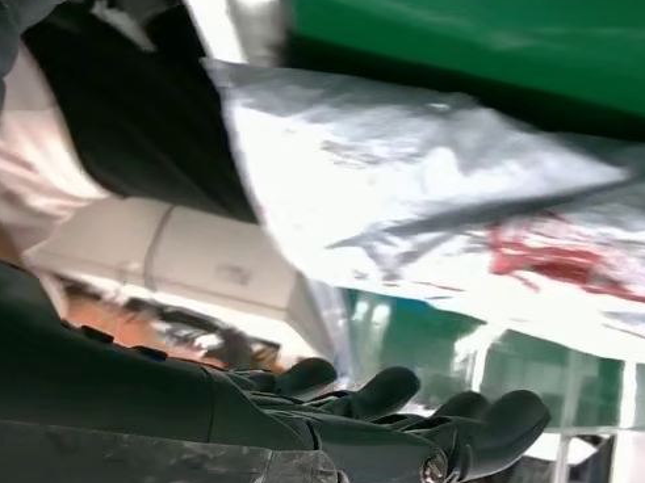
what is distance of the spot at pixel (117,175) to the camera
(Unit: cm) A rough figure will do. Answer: 87 centimeters
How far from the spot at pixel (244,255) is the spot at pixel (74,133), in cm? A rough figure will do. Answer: 43 centimeters
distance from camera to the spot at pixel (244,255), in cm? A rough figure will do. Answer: 116 centimeters
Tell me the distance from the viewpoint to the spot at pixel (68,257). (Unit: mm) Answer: 1155 millimeters
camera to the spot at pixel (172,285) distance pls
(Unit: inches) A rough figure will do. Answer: 45 inches
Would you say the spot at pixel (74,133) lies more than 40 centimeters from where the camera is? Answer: Yep
